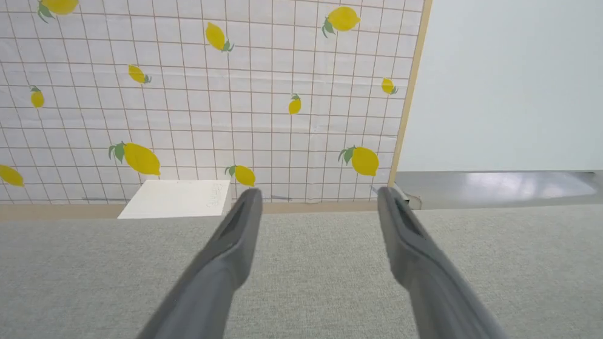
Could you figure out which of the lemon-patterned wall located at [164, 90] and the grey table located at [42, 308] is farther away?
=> I'd go with the lemon-patterned wall.
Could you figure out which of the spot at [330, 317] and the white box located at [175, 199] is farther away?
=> I'd go with the white box located at [175, 199].
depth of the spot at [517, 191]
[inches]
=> Estimated at 43.7 inches.
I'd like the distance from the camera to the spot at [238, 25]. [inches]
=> About 25.7 inches from the camera.
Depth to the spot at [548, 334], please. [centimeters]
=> It's roughly 18.5 centimeters from the lens.
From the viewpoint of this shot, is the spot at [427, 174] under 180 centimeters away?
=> Yep.
